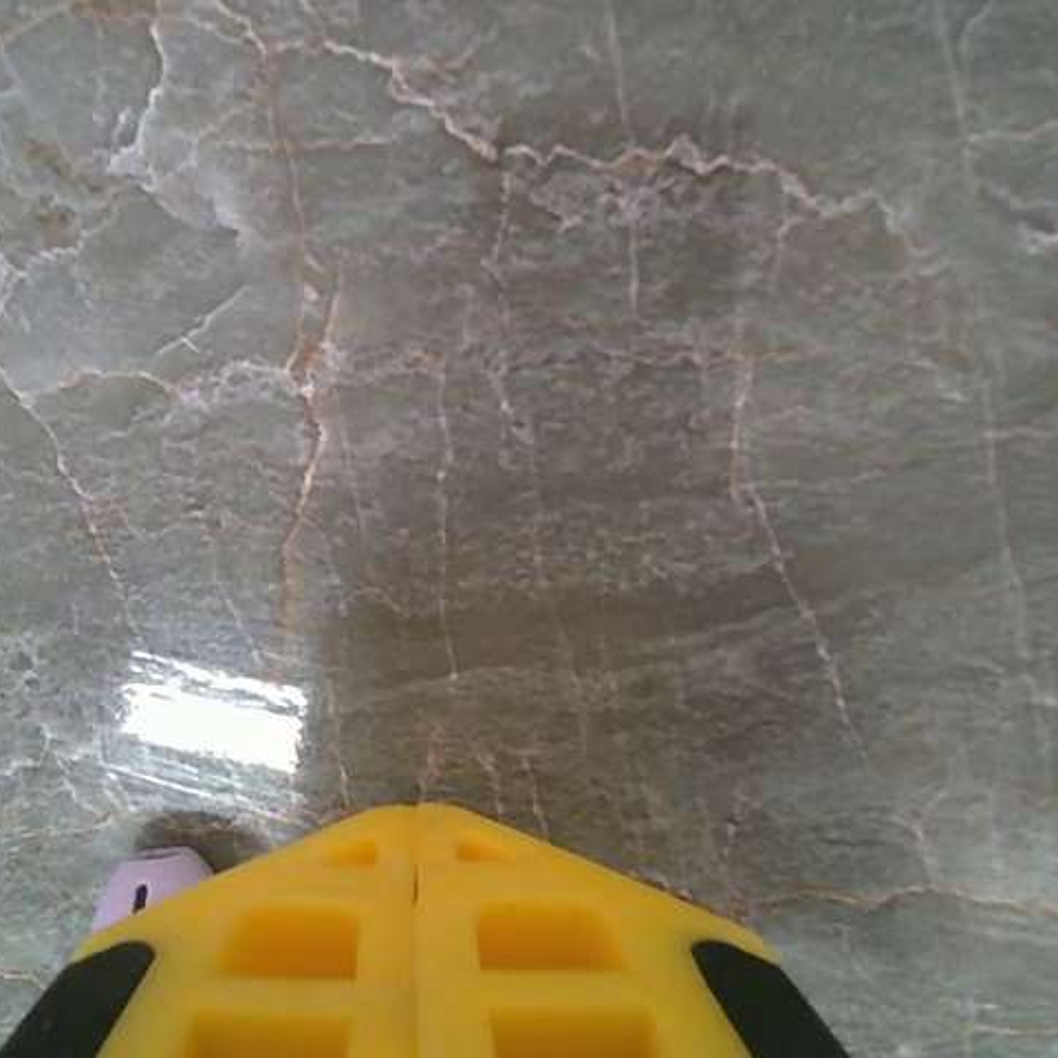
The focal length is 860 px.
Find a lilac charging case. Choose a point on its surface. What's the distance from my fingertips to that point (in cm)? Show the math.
Where the fingertips would meet: at (422, 846), depth ≈ 9.3 cm
Lilac charging case: at (153, 876), depth ≈ 9.3 cm
Forward = object depth − fingertip depth = 9.3 − 9.3 = 0.0 cm
Right of the fingertips ≈ -2.9 cm
Down from the fingertips ≈ 0.3 cm
Distance = √(forward² + right² + down²) = √(0.0² + (-2.9)² + 0.3²) = 2.9 cm
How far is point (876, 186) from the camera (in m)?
0.068
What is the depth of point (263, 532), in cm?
8.5
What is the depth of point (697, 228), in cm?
7.1
